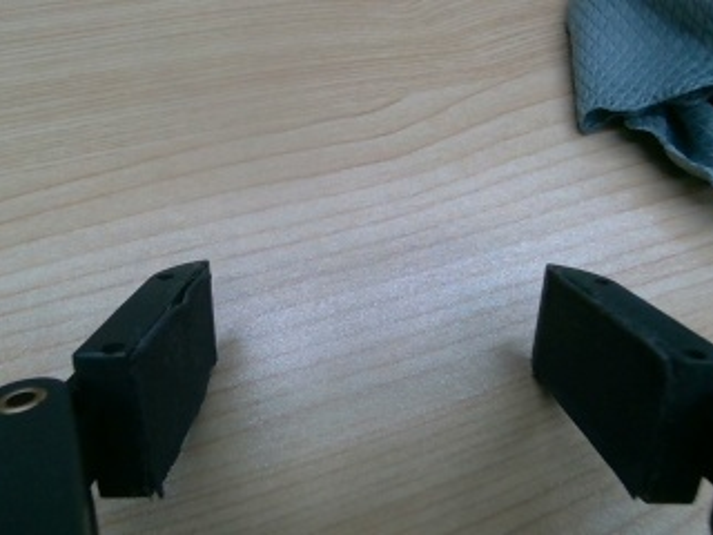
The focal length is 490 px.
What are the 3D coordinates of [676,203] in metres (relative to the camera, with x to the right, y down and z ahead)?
(0.083, -0.017, 0.131)

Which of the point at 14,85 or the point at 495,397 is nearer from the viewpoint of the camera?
the point at 495,397

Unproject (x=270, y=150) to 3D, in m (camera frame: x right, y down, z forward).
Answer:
(-0.024, -0.033, 0.133)

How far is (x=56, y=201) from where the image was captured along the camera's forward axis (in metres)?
0.121

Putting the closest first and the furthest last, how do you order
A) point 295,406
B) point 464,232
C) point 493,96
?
1. point 295,406
2. point 464,232
3. point 493,96

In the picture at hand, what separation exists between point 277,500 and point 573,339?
0.199ft

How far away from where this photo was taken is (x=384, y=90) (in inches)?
5.82

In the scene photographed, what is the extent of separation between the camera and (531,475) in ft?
0.313

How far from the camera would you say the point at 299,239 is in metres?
0.119

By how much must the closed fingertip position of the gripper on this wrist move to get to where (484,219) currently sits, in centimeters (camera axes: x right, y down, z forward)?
(3.0, -2.0, 1.1)

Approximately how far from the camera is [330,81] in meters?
0.149

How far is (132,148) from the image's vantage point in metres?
0.131

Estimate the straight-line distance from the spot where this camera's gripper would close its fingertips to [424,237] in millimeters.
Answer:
22

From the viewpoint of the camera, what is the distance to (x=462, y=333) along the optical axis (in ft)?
0.359

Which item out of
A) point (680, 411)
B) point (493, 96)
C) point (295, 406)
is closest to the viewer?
point (680, 411)

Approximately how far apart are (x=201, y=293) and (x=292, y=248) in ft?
0.127

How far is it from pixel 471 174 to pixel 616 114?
0.160 ft

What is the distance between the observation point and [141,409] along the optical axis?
0.061m

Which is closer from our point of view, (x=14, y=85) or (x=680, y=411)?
(x=680, y=411)

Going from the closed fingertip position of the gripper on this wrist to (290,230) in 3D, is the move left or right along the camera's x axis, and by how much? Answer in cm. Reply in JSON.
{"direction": "left", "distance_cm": 1.9}

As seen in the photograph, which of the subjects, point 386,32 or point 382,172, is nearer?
point 382,172

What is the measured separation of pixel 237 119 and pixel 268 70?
0.023 meters

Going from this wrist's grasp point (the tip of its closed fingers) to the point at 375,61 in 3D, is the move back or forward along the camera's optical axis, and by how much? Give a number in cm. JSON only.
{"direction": "forward", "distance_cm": 4.0}

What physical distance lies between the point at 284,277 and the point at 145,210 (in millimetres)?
41

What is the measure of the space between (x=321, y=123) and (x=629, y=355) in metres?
0.101

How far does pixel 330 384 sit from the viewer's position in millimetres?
102

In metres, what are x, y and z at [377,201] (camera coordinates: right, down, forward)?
(0.005, -0.017, 0.127)
